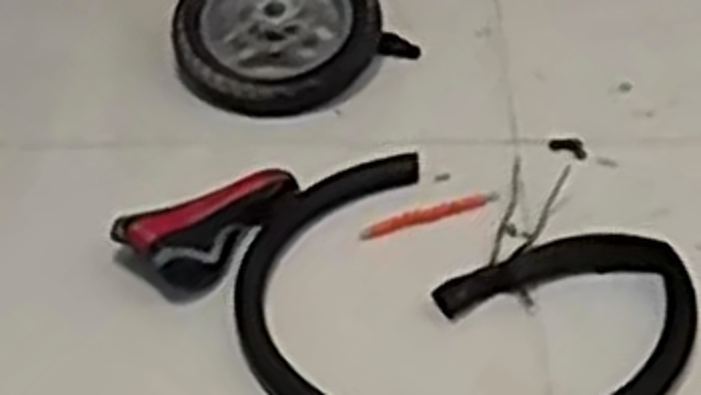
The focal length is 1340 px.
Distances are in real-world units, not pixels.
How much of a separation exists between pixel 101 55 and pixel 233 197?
45.3 cm

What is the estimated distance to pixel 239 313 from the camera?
156.3 centimetres

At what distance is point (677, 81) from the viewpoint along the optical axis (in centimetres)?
193.0

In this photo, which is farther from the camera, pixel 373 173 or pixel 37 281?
pixel 373 173

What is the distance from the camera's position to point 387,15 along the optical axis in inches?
80.04

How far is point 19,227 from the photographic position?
168.5 cm

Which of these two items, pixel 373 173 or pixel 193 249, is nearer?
pixel 193 249

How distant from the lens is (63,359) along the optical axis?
1.509 meters

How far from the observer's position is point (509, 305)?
1.578m

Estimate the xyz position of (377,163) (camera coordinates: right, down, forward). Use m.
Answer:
(0.035, -0.045, 1.775)

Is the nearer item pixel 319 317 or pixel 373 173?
pixel 319 317

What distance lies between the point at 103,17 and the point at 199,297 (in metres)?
0.658

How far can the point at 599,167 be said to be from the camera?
1778 mm

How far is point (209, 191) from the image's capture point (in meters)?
1.686

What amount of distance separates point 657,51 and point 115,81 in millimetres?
793

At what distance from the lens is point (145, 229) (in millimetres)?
1592

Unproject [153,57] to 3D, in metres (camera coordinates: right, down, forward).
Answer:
(-0.298, -0.212, 2.015)

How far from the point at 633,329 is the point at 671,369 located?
6.8 cm

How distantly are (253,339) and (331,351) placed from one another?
93 mm

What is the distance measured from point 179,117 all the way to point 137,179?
0.200 m

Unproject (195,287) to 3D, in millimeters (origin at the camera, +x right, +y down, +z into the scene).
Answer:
(-186, 108, 1592)
